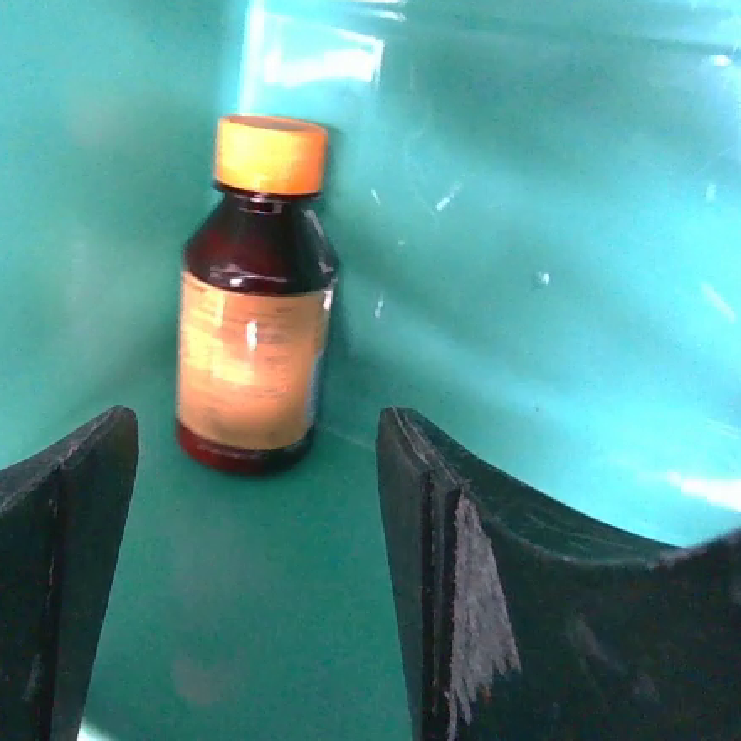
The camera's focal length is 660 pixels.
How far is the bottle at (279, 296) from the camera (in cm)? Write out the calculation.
True size ~ 4.1 cm
Opposite edges: (183, 290), (332, 300)
Apparent size = sqrt((332 - 183)**2 + (300 - 290)**2) = 149 px
Distance = focal length * true size / apparent size = 660 * 4.1 / 149 = 18.2 cm
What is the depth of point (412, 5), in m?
0.172
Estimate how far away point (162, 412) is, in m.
0.210
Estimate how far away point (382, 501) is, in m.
0.141
